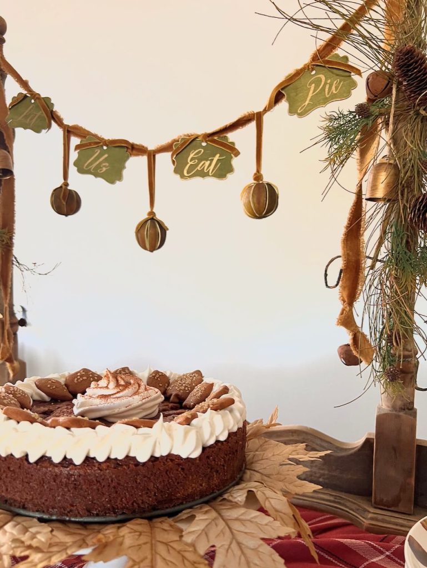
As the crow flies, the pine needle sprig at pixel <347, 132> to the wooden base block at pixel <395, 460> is 0.348 metres.
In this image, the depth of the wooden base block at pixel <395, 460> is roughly 0.813 metres.
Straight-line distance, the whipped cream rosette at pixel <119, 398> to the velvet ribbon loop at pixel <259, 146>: 0.304 metres.
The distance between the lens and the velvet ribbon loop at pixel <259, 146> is 0.820 metres.
